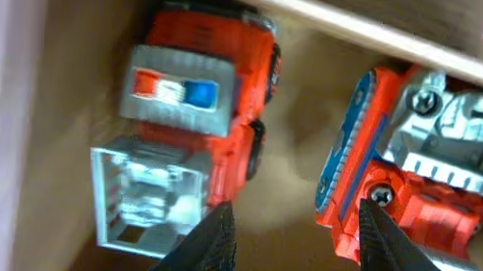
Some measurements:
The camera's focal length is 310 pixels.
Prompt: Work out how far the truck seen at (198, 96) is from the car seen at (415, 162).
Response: 8.4 centimeters

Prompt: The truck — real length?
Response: 10.4 centimeters

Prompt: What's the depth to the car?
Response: 11.8 centimeters

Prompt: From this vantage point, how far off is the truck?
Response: 11.0 centimeters

